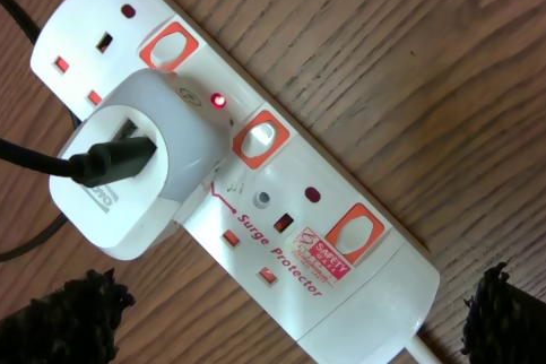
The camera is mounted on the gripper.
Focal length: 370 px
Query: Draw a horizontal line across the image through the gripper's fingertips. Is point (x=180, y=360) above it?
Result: no
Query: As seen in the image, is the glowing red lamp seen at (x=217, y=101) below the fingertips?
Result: no
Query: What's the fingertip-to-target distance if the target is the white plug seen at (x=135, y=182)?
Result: ~69mm
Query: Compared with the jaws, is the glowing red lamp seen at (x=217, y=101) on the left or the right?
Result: left
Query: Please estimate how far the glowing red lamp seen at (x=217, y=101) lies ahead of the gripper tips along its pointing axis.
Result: ~75mm
